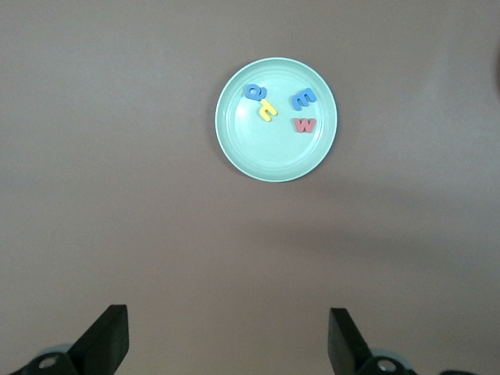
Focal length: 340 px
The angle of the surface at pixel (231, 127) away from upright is 66°.
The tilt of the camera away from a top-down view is 9°.
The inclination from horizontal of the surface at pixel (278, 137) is 2°.
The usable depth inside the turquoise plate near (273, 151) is 2.0 cm.
